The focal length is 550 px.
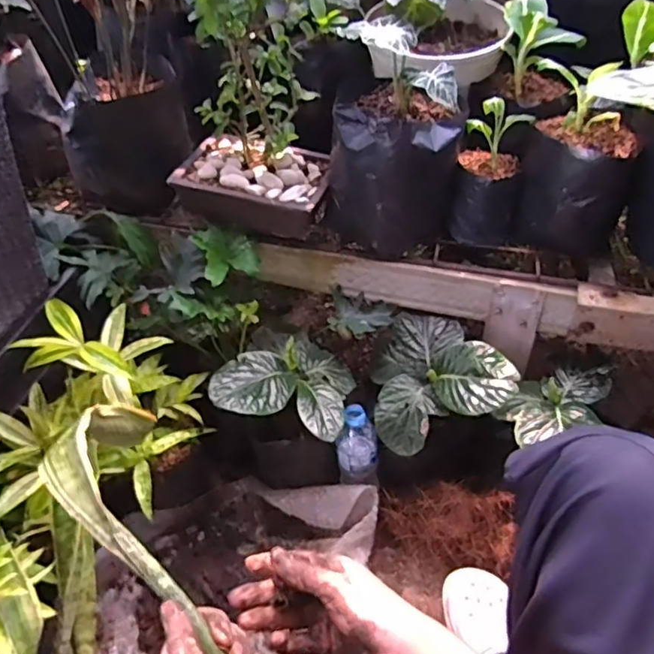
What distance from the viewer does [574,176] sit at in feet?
2.417

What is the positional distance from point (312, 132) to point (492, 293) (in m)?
0.454

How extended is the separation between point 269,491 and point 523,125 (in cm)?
69.4

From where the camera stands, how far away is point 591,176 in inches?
28.86

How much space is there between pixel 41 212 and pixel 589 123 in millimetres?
843

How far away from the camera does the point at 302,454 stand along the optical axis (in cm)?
87.0

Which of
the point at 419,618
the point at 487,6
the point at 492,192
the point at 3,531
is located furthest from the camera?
the point at 487,6

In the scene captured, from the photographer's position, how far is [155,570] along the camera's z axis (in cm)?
39.2

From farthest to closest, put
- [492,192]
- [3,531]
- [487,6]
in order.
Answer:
1. [487,6]
2. [492,192]
3. [3,531]

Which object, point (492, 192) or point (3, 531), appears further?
point (492, 192)

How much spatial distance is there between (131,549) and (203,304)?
493mm

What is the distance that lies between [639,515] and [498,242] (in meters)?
0.518

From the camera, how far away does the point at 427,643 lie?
38.9 cm

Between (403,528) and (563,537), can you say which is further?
(403,528)

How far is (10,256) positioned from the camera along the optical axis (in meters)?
0.738

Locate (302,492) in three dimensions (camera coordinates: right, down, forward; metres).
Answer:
(-0.040, 0.268, 0.896)

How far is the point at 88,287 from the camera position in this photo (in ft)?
2.795

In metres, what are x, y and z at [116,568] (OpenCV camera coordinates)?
(-0.334, 0.383, 0.884)

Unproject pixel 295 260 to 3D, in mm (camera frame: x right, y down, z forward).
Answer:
(-50, -106, 875)

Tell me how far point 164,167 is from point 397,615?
2.479 feet

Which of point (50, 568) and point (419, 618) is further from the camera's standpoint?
point (50, 568)

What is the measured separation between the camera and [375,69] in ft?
3.102

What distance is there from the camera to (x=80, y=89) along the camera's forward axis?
90.3 centimetres
